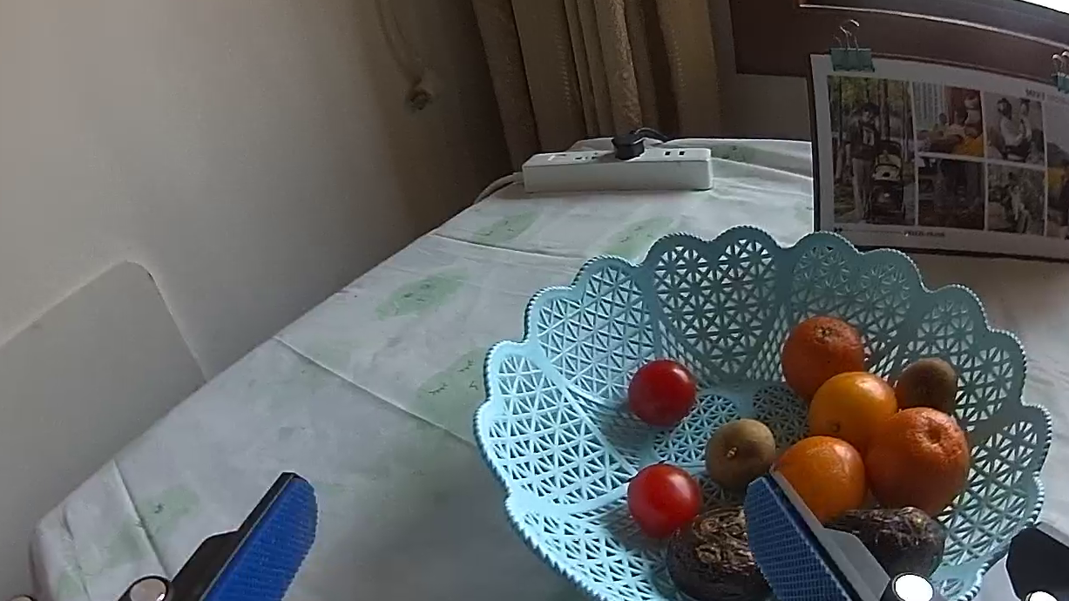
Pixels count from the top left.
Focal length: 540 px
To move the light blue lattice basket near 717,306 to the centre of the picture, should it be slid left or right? left
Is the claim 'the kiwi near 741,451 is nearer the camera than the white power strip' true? yes
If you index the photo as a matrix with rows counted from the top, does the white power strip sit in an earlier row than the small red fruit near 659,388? yes
